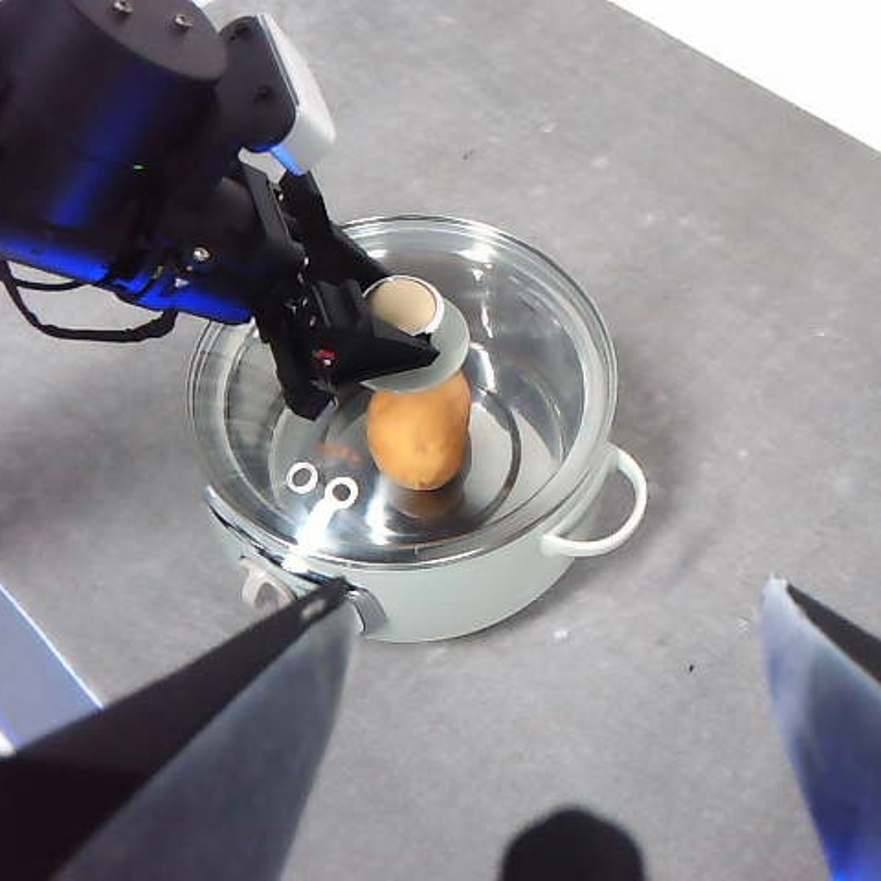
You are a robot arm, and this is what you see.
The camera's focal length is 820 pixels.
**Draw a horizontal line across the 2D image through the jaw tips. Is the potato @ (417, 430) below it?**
No.

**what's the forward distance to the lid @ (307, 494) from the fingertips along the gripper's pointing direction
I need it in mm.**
Around 307 mm to go.

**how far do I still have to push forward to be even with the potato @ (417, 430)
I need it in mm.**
That'd be 344 mm.

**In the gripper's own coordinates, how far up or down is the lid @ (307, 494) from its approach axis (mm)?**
The TCP, moving up or down in the end effector's frame to center on the lid @ (307, 494), needs to go 126 mm down.

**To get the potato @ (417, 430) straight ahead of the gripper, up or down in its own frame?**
To aim directly at the potato @ (417, 430), the end effector must shift, in its own frame, down.

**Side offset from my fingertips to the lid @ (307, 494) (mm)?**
My estimate is 141 mm to the left.

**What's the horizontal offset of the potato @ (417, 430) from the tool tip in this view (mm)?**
For the potato @ (417, 430): 84 mm to the left.

